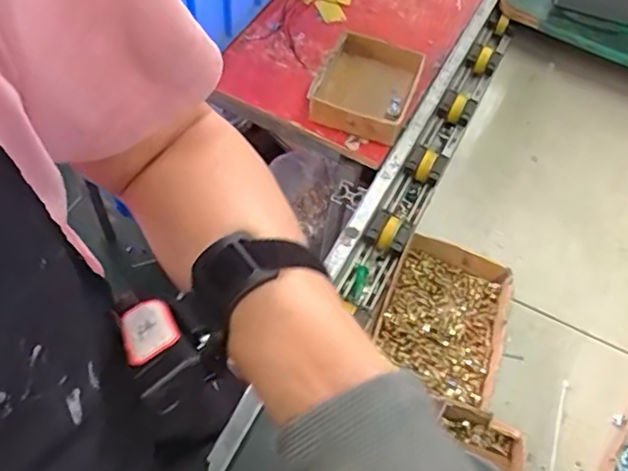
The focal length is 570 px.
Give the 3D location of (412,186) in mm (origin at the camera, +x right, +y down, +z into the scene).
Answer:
(148, -74, 841)

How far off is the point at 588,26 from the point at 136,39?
39.89 inches

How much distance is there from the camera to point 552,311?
0.77 metres

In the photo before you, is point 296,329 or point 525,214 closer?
point 296,329

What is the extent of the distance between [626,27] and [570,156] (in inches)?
12.41

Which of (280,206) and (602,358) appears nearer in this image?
(280,206)

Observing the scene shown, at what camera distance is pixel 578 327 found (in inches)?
30.03

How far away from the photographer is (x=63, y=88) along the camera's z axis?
23.6 cm

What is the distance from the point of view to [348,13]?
101.4 centimetres

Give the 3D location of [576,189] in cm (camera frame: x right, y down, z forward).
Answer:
(43.0, -7.5, 90.4)

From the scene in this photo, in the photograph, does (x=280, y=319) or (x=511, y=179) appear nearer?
(x=280, y=319)

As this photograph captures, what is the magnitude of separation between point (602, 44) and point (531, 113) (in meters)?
0.17

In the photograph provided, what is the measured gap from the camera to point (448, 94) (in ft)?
3.02

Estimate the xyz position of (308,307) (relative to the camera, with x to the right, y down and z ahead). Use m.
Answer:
(-0.002, 0.034, 0.267)

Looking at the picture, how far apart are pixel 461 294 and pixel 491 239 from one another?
0.437ft

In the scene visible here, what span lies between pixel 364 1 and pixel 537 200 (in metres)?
0.47

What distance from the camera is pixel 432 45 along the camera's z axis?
978 millimetres

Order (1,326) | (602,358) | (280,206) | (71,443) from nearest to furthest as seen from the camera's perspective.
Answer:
(1,326) → (71,443) → (280,206) → (602,358)

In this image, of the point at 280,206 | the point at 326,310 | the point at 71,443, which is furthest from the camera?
the point at 280,206

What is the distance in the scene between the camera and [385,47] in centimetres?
90.2

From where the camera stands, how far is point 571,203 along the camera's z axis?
0.88 metres

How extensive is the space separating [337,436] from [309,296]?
0.07 m

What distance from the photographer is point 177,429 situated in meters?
0.41
